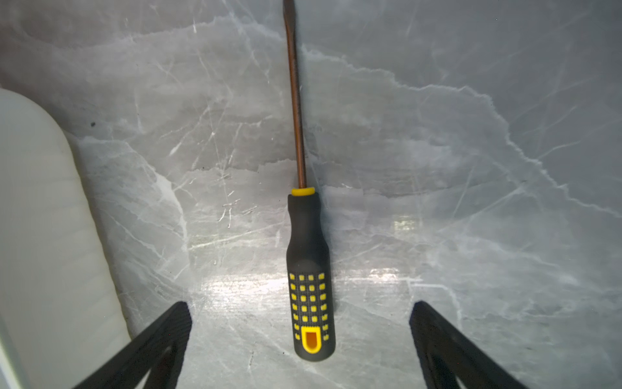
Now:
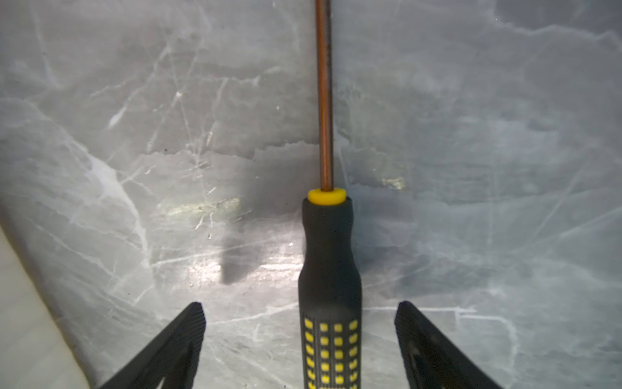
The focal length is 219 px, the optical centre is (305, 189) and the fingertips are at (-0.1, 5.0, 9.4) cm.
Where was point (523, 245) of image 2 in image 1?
[445, 225]
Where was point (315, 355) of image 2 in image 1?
[297, 300]
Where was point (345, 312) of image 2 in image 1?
[315, 266]
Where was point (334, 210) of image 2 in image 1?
[307, 199]
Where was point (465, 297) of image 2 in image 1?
[411, 268]
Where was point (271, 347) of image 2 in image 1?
[272, 315]
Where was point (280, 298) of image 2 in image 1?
[277, 272]
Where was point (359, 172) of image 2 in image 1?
[325, 177]
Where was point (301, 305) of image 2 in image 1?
[289, 266]
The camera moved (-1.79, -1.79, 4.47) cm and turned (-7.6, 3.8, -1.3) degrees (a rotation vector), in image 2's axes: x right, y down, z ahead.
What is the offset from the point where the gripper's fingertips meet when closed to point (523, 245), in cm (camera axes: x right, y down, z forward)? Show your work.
Match in image 1: (445, 225)
Lens distortion: small
Without the rotation = (445, 225) rotated by (7.6, -3.8, 1.3) degrees = (423, 198)
Disparity in x = 423 - 523 = -100 px
Pixels from centre = 423 - 305 = 118 px
Depth = (focal length * move right - pixels from centre * move ahead) / disparity = (219 * (-1.79) - 118 * 4.47) / (-100) = (-392.01 - 527.46) / (-100) = -919.47 / (-100) = 9.2 cm
Right of the camera ≈ 9.2 cm
Down from the camera ≈ 2.2 cm
From the fingertips = (right, down, depth) - fingertips = (9.2, 2.2, 9.2) - (-0.1, 5.0, 9.4) = (9.3, -2.8, -0.2) cm
Is that point where the fingertips would close? no
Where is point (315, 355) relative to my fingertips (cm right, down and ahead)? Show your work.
Match in image 1: (297, 300)
Lens distortion: small
Without the rotation = (297, 300) rotated by (7.6, -3.8, 1.3) degrees = (281, 266)
Disparity in y = 266 - 355 = -89 px
Pixels from centre = 266 - 189 = 77 px
Depth = (focal length * move down - pixels from centre * move ahead) / disparity = (219 * (-1.79) - 77 * 4.47) / (-89) = (-392.01 - 344.19) / (-89) = -736.2 / (-89) = 8.3 cm
Right of the camera ≈ 0.4 cm
Down from the camera ≈ 5.9 cm
From the fingertips = (right, down, depth) - fingertips = (0.4, 5.9, 8.3) - (-0.1, 5.0, 9.4) = (0.5, 0.9, -1.1) cm
Is that point where the fingertips would close? yes
